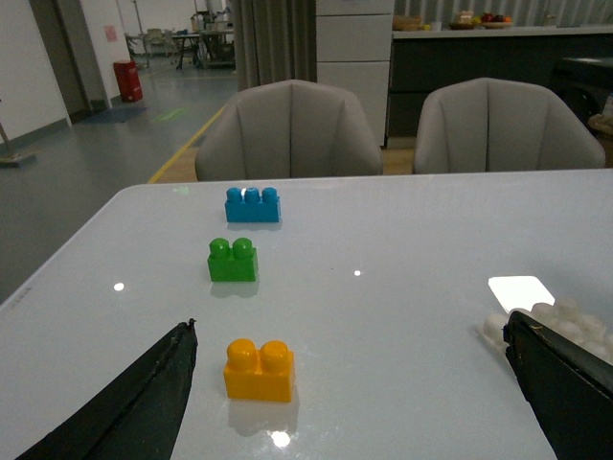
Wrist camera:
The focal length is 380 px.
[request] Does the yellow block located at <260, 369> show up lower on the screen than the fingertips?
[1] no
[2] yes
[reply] 2
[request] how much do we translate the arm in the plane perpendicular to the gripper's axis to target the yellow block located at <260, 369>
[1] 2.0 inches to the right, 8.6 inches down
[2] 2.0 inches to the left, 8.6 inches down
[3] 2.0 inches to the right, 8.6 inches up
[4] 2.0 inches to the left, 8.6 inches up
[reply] 2
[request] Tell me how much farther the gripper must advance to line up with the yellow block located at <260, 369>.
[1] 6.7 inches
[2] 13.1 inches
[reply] 1
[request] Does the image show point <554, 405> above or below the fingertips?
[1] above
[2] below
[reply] 2
